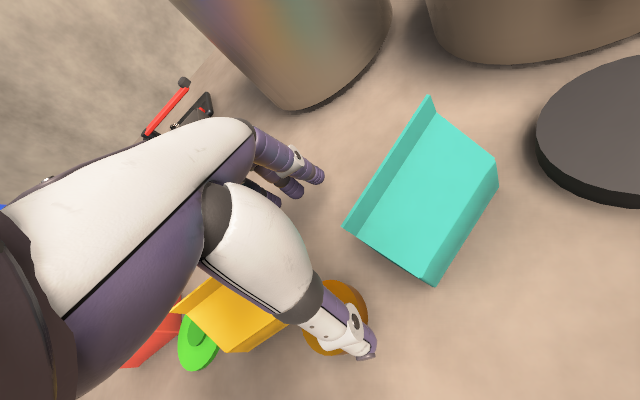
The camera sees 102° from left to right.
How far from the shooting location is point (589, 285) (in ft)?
0.44

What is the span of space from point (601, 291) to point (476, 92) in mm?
160

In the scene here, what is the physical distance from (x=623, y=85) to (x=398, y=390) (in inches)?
8.66

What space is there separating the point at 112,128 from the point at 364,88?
1383mm

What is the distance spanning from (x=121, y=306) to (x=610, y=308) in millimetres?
198

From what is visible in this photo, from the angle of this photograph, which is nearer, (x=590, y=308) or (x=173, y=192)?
(x=173, y=192)

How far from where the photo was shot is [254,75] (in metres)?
0.31

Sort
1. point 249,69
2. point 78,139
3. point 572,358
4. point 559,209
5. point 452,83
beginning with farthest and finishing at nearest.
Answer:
point 78,139 > point 249,69 > point 452,83 > point 559,209 > point 572,358

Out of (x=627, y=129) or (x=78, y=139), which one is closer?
(x=627, y=129)

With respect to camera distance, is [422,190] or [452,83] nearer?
[422,190]

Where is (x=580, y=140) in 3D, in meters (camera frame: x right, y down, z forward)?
(0.147, -0.034, 0.146)

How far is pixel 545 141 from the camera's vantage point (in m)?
0.16

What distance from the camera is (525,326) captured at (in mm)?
141

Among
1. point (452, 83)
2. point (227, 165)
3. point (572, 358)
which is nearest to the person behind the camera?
point (227, 165)

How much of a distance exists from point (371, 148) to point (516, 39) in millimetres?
130

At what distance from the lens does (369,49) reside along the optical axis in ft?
0.95

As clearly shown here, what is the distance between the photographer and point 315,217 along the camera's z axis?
10.22 inches

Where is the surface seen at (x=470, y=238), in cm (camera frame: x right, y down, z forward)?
(10.1, 2.6, 17.4)

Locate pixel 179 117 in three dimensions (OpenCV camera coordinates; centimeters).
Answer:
(-35.6, -20.9, 65.8)

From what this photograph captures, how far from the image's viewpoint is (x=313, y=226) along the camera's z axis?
256 mm

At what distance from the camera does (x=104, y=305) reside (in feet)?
0.16

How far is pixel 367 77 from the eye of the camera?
303mm

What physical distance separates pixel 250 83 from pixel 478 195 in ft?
1.50
